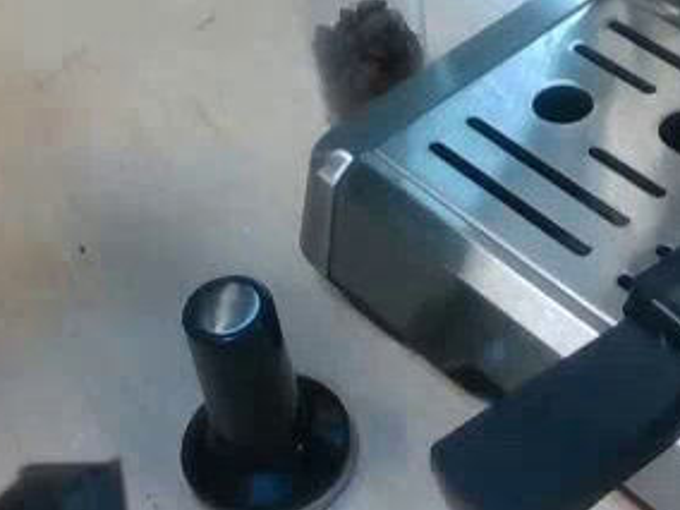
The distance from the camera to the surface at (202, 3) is 0.601m.
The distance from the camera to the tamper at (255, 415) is 0.406m.
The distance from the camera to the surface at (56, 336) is 0.488m.
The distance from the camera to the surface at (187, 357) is 0.473m.
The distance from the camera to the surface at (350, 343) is 0.467m.
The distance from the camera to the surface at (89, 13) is 0.605m.
